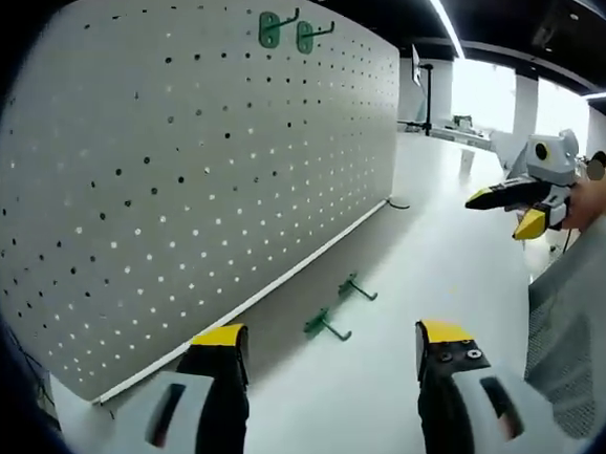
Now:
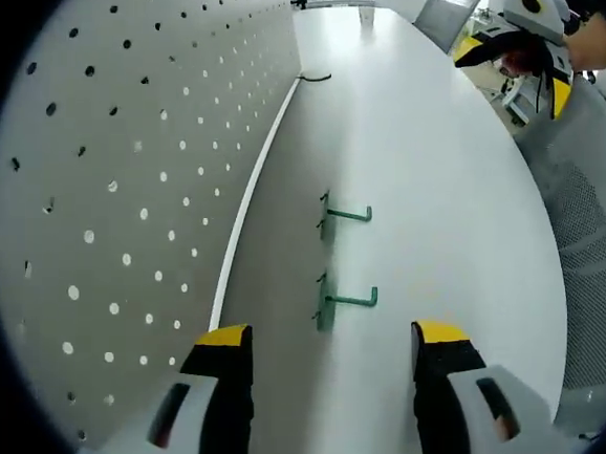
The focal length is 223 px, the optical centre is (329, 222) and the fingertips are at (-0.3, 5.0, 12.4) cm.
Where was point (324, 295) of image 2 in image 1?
[320, 318]
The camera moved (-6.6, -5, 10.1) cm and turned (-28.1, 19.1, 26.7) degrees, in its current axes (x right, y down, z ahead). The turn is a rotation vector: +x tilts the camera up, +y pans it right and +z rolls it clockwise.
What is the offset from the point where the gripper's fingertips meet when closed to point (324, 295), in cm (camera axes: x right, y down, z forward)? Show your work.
In image 1: (320, 318)
Lens distortion: too large to triangulate
Depth by eye ≈ 16.1 cm
Right of the camera ≈ -0.4 cm
Down from the camera ≈ 5.5 cm
Offset = (right, down, depth) - fingertips = (-0.4, 5.5, 16.1) - (-0.3, 5.0, 12.4) = (-0.1, 0.5, 3.7) cm
Between the fingers? no
